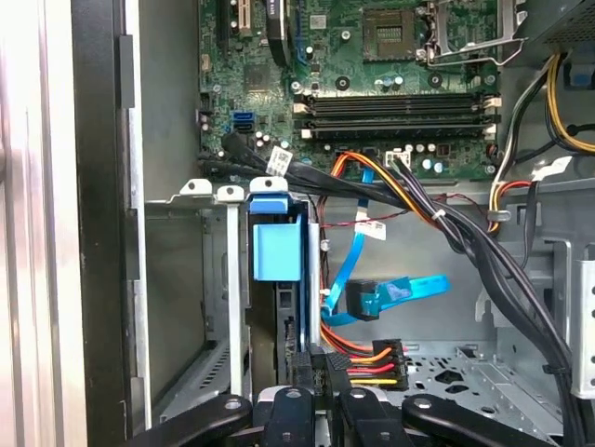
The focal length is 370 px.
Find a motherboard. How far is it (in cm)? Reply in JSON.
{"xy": [317, 79], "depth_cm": 30.4}
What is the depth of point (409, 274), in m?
0.321
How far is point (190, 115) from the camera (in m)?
0.286
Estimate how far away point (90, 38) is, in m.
0.155
